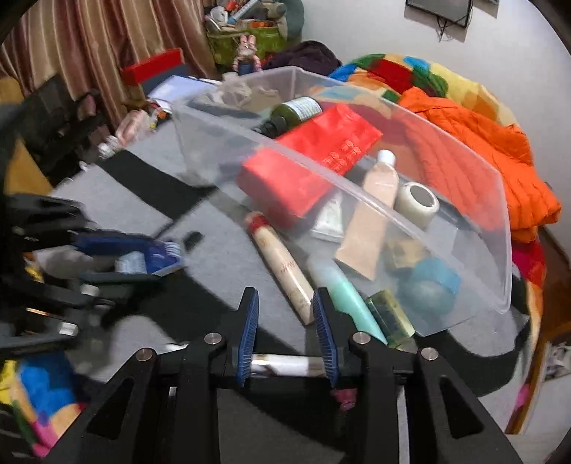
1. Depth to the spot at pixel [280, 268], please. In centimeters, please. Just the number.
13.9
2. Check whether the camera can see a cream tube.
yes
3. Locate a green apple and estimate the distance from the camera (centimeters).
can't see any green apple
4. Calculate the distance from the spot at pixel [177, 352] to the spot at pixel [383, 364]. In centimeters, please. Just the number.
7.4
